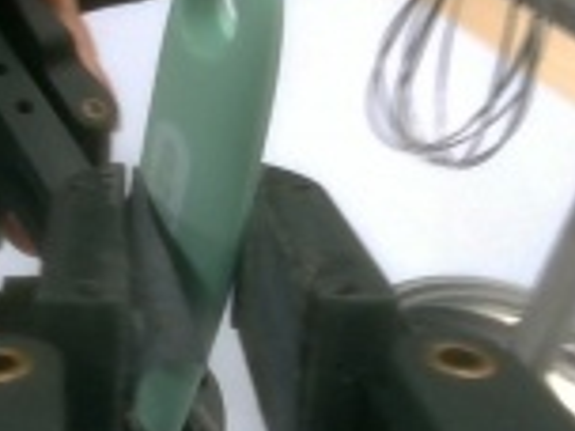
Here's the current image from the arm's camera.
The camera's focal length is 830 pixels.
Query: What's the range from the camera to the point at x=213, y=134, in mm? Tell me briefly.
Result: The camera depth at the point at x=213, y=134 is 92 millimetres.
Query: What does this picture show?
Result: A dark gripper holds a smooth green object above a white surface, with a wire whisk-like utensil and a round shiny metal item nearby.
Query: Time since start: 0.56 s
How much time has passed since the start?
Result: 0.56 s
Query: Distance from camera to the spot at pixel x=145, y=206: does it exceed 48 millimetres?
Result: yes
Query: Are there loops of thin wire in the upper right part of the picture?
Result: Yes, there are.
